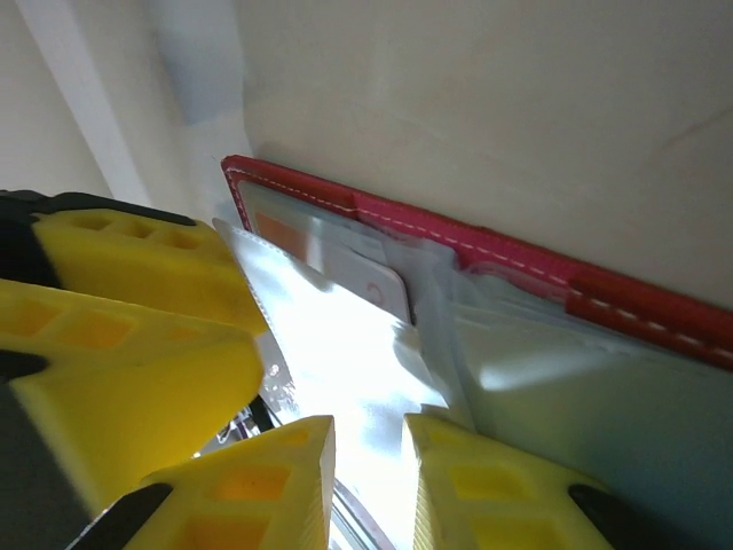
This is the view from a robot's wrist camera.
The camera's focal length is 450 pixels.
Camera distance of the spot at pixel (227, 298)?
Depth: 11.7 centimeters.
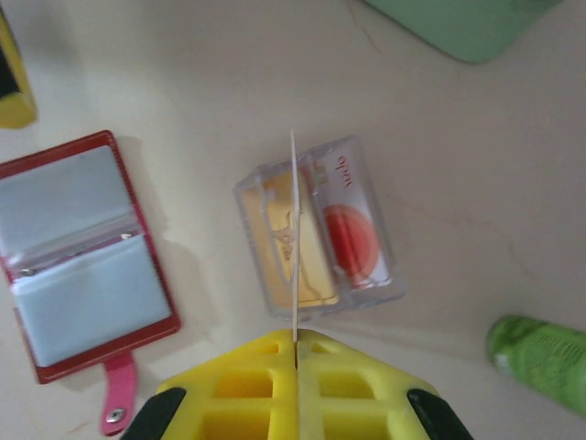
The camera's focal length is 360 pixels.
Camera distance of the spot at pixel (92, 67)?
Depth: 27.1 centimeters.
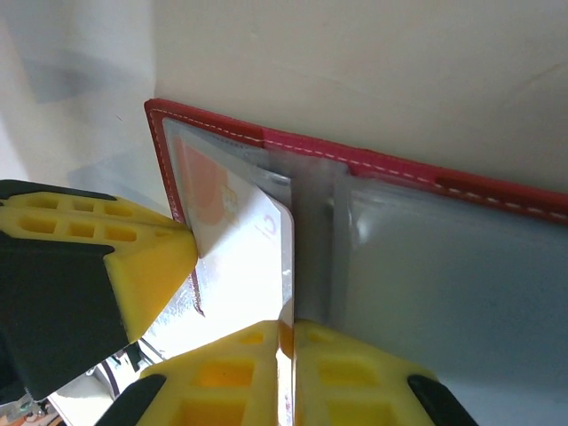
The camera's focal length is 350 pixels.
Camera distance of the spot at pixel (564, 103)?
Depth: 5.3 centimeters.
